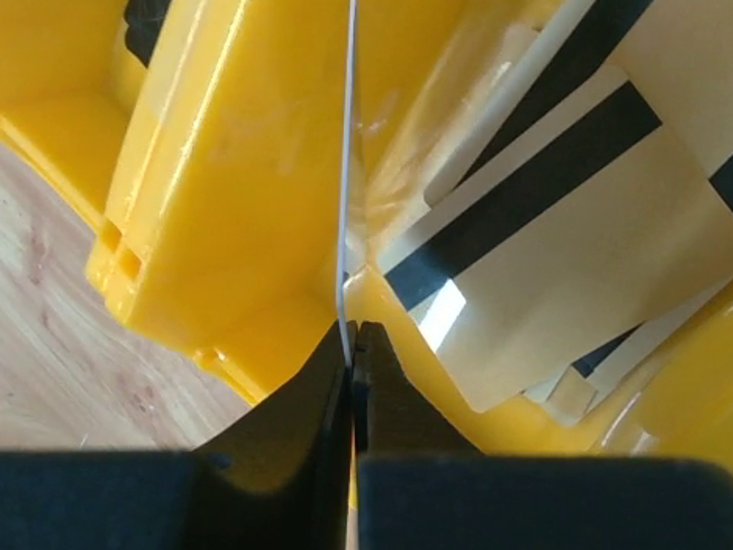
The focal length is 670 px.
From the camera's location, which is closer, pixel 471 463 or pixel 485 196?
pixel 471 463

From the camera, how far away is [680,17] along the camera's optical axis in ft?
0.46

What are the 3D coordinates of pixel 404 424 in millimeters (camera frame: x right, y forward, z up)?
(5, 87, -19)

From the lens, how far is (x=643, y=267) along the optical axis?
0.16 meters

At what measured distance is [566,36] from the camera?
15.5cm

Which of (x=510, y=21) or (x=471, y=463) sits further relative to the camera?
(x=510, y=21)

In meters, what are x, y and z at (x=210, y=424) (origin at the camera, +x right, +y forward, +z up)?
(-0.064, 0.281, -0.061)

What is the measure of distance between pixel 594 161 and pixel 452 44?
0.164ft

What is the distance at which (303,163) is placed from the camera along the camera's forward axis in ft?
0.53

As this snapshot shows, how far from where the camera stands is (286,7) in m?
0.12

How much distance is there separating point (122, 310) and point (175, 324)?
0.02 m

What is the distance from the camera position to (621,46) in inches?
5.85

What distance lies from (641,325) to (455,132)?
2.72 inches

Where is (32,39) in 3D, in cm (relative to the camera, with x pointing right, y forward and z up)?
(-11.1, 22.2, 7.8)

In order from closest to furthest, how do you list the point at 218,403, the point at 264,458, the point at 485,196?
1. the point at 264,458
2. the point at 485,196
3. the point at 218,403

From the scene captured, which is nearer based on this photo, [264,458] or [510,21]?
[264,458]

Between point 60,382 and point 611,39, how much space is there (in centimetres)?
30.2

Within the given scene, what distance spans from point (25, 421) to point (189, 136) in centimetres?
29.9

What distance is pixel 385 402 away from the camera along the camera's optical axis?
0.10m

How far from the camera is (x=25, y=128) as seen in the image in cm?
23.2

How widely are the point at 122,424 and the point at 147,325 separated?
17.2cm

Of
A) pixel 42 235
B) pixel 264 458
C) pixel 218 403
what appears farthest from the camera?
pixel 42 235

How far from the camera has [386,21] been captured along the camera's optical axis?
14.9 centimetres
